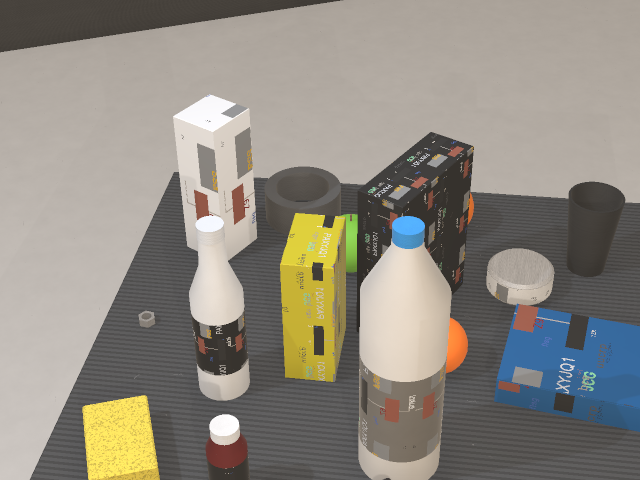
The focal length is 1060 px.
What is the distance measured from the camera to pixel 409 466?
1.108 meters

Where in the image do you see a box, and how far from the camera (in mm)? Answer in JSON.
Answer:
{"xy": [314, 296], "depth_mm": 1183}

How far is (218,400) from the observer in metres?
1.236

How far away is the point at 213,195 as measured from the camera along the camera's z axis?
138.4cm

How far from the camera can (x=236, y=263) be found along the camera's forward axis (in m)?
1.445

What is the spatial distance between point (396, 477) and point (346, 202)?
0.538 m

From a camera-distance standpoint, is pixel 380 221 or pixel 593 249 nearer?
pixel 380 221

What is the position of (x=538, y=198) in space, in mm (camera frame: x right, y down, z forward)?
(320, -61, 1560)

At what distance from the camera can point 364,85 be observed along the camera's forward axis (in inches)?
146.86

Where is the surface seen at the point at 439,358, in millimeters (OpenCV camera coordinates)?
(117, 116, 1037)

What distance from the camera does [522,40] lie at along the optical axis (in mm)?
3997

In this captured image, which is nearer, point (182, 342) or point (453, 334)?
point (453, 334)

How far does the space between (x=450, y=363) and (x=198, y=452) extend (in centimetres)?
30.5

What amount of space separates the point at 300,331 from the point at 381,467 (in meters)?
0.189

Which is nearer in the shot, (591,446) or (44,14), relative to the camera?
(591,446)

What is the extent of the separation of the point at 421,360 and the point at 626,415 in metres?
0.299

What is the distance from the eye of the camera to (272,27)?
4.120 meters

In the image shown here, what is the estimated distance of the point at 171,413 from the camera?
122.0 centimetres
